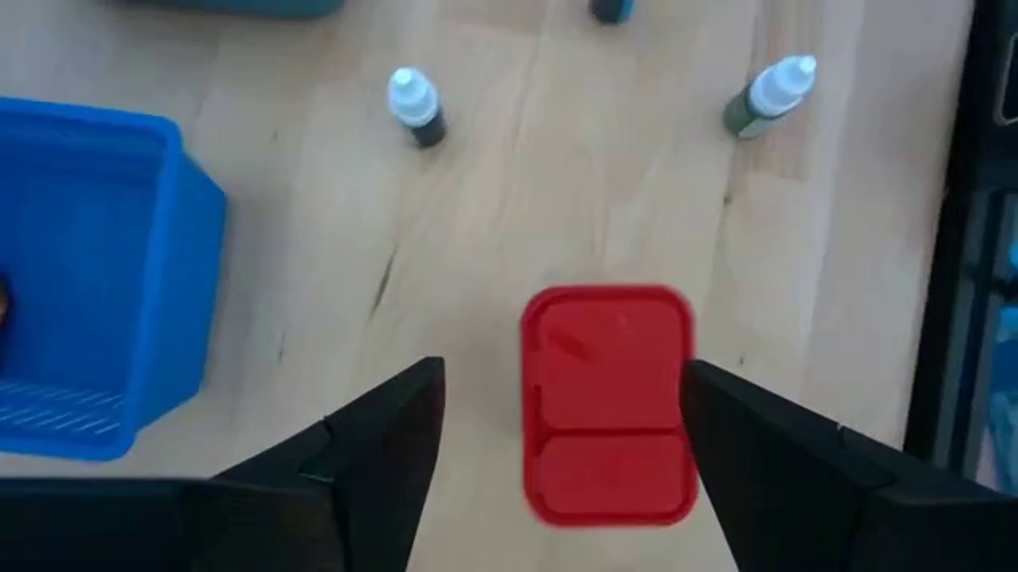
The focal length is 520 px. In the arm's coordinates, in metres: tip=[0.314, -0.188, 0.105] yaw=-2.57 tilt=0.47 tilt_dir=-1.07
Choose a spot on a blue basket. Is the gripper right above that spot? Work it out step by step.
Blue basket: pixel (112, 204)
Spot straight below the gripper: (548, 374)
Error right in the image ≈ -0.183 m
Error up in the image ≈ 0.070 m
Image right, in the arm's axes = (cos(yaw), sin(yaw)) = (cos(-2.57), sin(-2.57)) = (-0.841, -0.541)
Image up, in the arm's axes = (-sin(yaw), cos(yaw)) = (0.541, -0.841)
Move = error right · image right + error up · image up = -0.183 · (-0.841, -0.541) + 0.070 · (0.541, -0.841) = (0.192, 0.040) m
Goal = tip + move = (0.314, -0.188) + (0.192, 0.040) = (0.506, -0.148) m
Length of the move = √(0.192² + 0.040²) = 0.196 m
Lined up (within 0.02 m)? 0.196 ≥ 0.02, so no
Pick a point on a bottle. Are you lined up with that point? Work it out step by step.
Bottle: pixel (775, 92)
Spot straight below the gripper: (548, 374)
Error right in the image ≈ 0.089 m
Error up in the image ≈ 0.101 m
Image right, in the arm's axes = (cos(yaw), sin(yaw)) = (cos(-2.57), sin(-2.57)) = (-0.841, -0.541)
Image up, in the arm's axes = (-sin(yaw), cos(yaw)) = (0.541, -0.841)
Move = error right · image right + error up · image up = 0.089 · (-0.841, -0.541) + 0.101 · (0.541, -0.841) = (-0.020, -0.133) m
Goal = tip + move = (0.314, -0.188) + (-0.020, -0.133) = (0.294, -0.321) m
Length of the move = √((-0.020)² + (-0.133)²) = 0.134 m
Lined up (within 0.02 m)? 0.134 ≥ 0.02, so no
